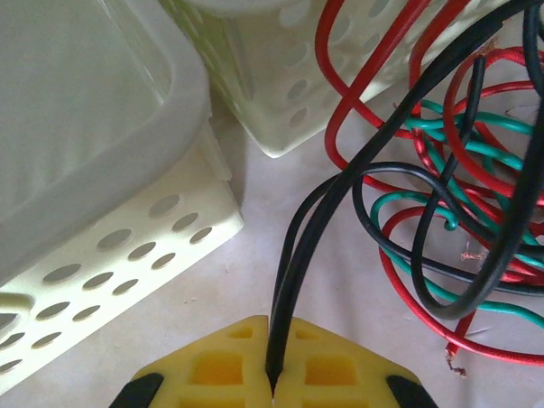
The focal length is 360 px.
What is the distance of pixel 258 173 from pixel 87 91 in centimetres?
9.9

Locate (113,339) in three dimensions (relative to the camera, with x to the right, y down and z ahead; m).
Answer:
(-0.059, 0.051, 0.130)

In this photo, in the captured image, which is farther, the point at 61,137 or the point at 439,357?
the point at 61,137

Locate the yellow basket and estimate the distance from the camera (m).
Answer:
[285,97], 0.114 m

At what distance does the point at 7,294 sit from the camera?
7.6 centimetres

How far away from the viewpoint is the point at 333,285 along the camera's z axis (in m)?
0.13

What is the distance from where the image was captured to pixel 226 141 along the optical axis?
15.6 centimetres

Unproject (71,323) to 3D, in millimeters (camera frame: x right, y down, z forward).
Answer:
(-64, 38, 112)

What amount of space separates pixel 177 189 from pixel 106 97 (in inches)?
4.46

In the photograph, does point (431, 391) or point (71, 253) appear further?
point (431, 391)

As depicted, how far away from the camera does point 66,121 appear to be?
16.8 cm

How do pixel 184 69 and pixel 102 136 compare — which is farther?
pixel 102 136

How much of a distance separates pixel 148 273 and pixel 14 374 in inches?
2.31

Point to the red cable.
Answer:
[341,113]

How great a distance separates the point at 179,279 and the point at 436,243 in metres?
0.10

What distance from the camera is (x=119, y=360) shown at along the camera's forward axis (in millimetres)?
127

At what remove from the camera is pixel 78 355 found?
0.426 feet

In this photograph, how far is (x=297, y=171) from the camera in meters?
0.15

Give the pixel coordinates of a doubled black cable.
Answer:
[299,258]

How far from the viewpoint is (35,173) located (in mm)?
159

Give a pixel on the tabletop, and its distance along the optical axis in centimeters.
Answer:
(339,278), 12.8 centimeters
